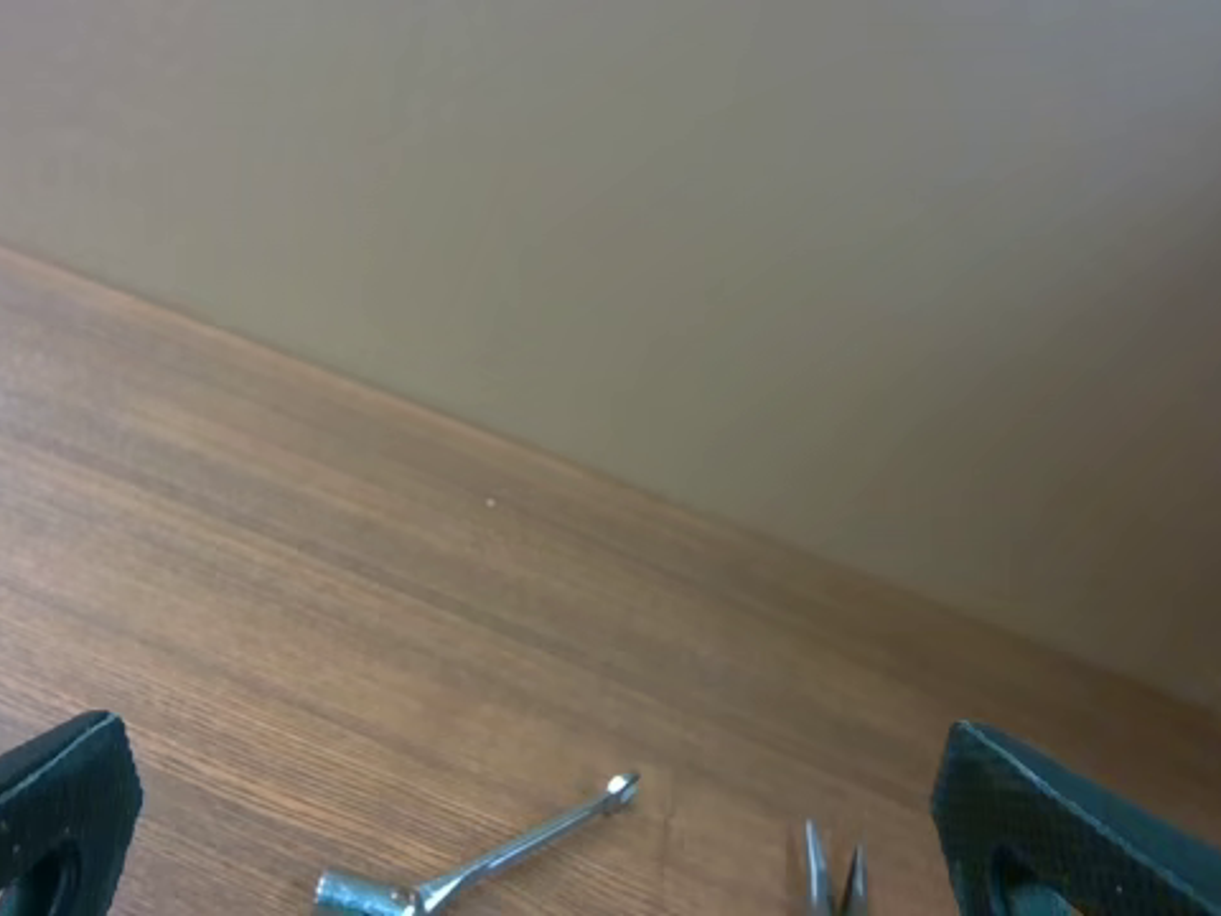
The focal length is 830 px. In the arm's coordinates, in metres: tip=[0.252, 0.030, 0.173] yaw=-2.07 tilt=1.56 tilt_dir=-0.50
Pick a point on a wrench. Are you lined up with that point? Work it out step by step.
Wrench: pixel (492, 866)
Spot straight below the gripper: below the image
Gap right in the image: about 0.046 m
Gap up in the image: about 0.135 m
Image right, in the arm's axes = (cos(yaw), sin(yaw)) = (cos(-2.07), sin(-2.07)) = (-0.479, -0.878)
Image up, in the arm's axes = (-sin(yaw), cos(yaw)) = (0.878, -0.479)
Move = gap right * image right + gap up * image up = 0.046 * (-0.479, -0.878) + 0.135 * (0.878, -0.479) = (0.096, -0.105) m
Target = tip + move = (0.252, 0.030) + (0.096, -0.105) = (0.348, -0.075) m
Distance to move = sqrt(0.096^2 + (-0.105)^2) = 0.142 m
Lined up (within 0.02 m)? 0.142 >= 0.02, so no
